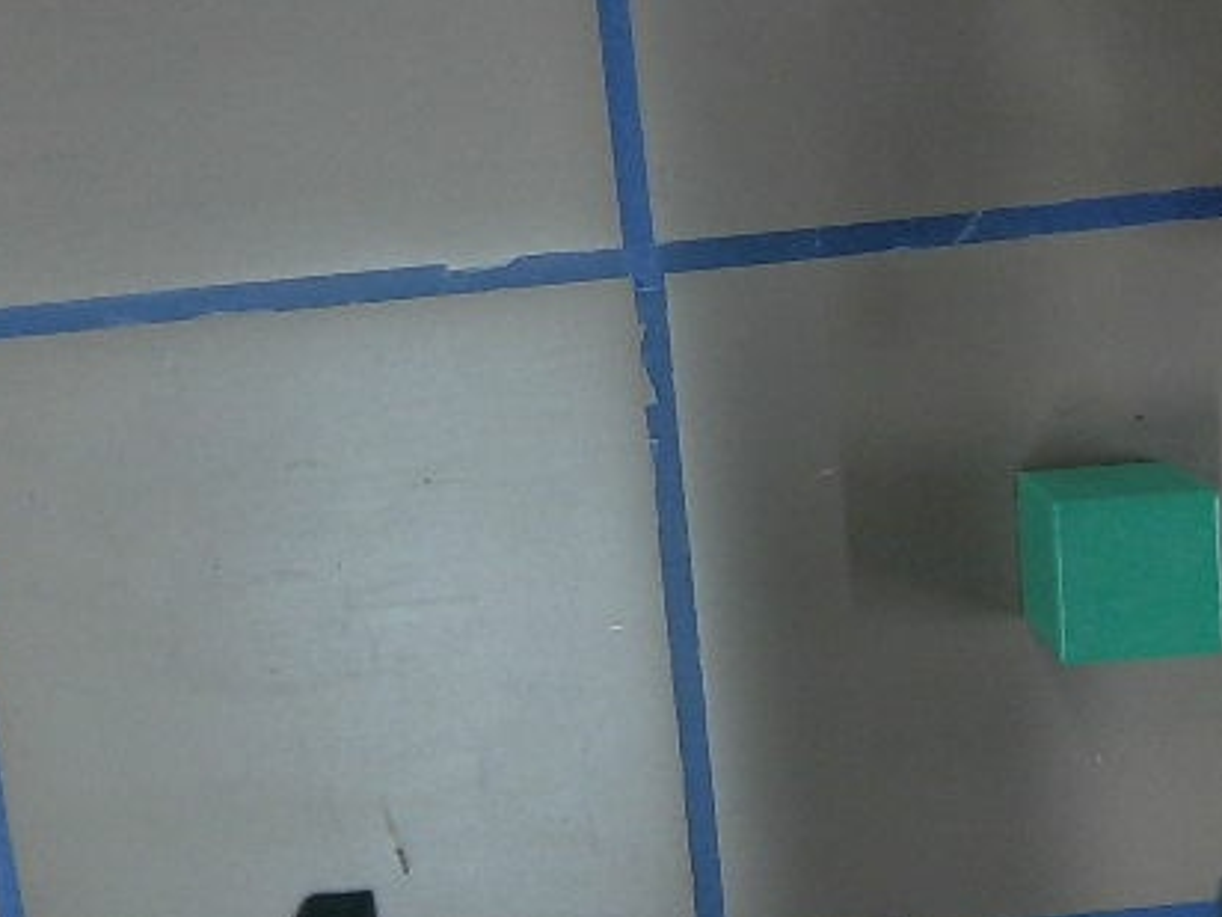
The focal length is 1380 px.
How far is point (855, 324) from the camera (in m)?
0.439
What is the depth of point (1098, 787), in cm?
46.1
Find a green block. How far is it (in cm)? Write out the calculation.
Pixel: (1125, 556)
Opposite edges: (1116, 467), (1130, 660)
Span in pixels = √((1130 - 1116)² + (660 - 467)²) = 194 px
True span ≈ 5.8 cm
Depth = focal length · true span / span in pixels = 1380 · 5.8 / 194 = 41.3 cm
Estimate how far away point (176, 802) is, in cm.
46.7
